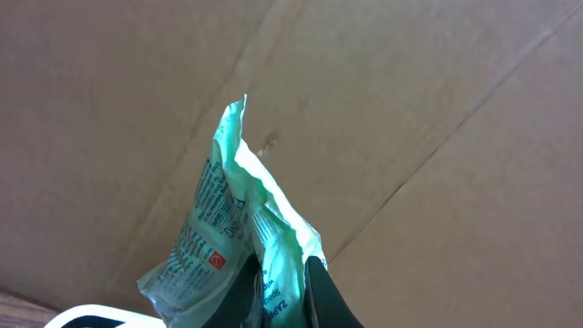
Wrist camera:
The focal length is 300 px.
depth from camera for the pale green plastic packet seen at (223, 219)
In inches, please. approx. 4.0 inches
Now determine: the spot at (456, 245) or the spot at (207, 64), which is farther from the camera? the spot at (456, 245)
From where the camera is, is the spot at (15, 222) the more distant one compared to the spot at (252, 73)? True or false? true
Say how far the spot at (15, 222) is from the pale green plastic packet seen at (223, 219). In inches, please. approx. 9.5 inches
I want the one farther from the camera, the spot at (352, 35) or the spot at (119, 125). the spot at (119, 125)
Find the distance between the spot at (84, 110) and the camera. In inches, please. approx. 7.7 inches
